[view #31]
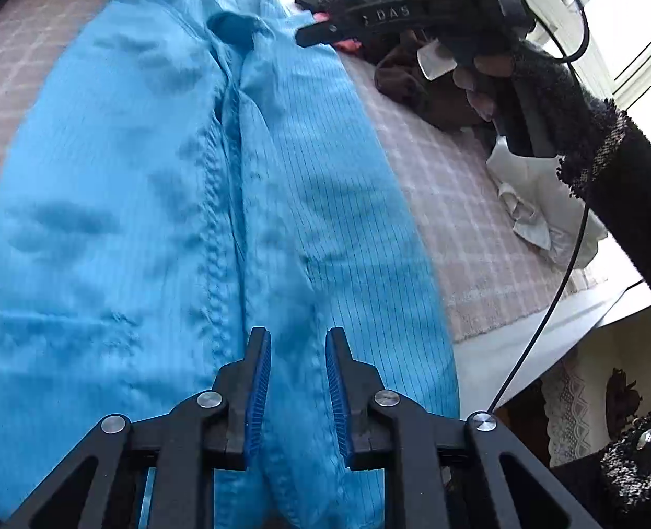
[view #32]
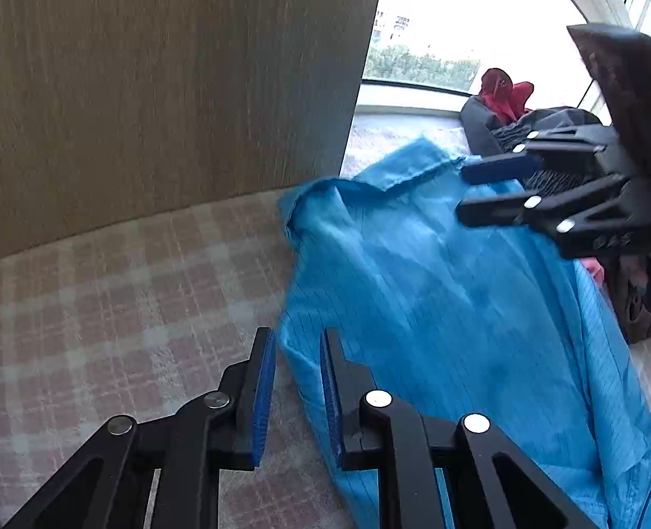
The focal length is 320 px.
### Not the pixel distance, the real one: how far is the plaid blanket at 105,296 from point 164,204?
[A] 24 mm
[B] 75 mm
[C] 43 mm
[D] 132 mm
B

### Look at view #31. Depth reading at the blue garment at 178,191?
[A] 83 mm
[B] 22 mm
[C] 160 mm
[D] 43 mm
C

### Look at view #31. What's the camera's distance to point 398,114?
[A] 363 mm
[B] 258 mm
A

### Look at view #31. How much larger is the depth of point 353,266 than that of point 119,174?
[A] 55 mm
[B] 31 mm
A

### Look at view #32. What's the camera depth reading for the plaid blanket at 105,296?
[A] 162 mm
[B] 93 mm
A

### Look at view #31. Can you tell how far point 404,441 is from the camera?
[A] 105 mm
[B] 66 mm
B

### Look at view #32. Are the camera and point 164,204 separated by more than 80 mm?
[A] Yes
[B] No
A

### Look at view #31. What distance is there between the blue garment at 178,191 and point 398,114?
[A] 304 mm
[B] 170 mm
A

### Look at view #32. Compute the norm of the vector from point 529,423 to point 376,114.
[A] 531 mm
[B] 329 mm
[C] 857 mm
B

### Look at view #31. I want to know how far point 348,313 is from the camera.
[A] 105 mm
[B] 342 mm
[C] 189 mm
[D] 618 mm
C

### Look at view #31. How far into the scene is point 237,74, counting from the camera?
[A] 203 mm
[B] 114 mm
A

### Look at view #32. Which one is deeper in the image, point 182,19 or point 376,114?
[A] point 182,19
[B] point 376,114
B

